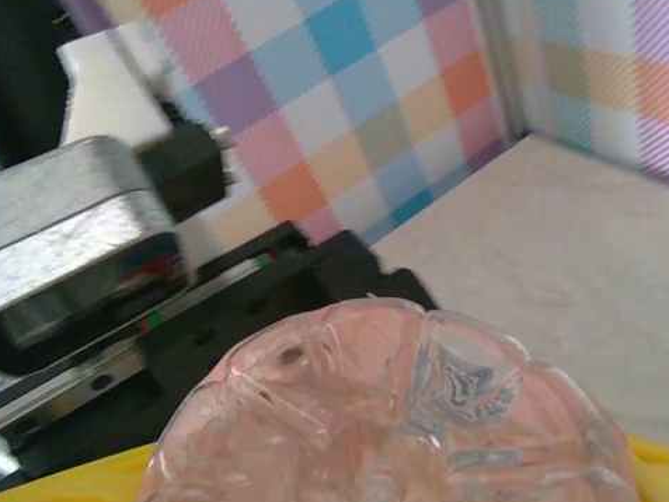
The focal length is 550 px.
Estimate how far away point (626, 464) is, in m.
0.069
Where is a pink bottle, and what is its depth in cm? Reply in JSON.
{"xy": [377, 443], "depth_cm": 7.1}
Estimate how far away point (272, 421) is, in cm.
7.2
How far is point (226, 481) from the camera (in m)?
0.068
